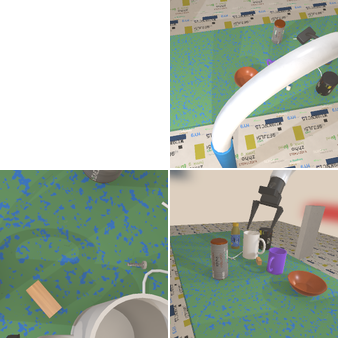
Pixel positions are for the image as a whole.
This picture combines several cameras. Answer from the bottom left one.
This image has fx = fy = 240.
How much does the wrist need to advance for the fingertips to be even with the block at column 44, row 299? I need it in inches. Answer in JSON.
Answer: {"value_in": 4.0}
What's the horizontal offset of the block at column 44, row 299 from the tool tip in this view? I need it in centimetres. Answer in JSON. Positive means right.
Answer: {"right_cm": -4.6}
